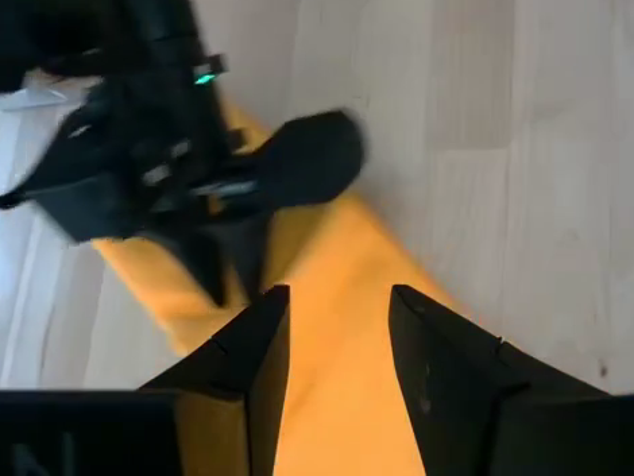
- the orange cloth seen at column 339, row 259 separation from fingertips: 14.9 centimeters
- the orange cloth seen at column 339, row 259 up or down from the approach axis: down
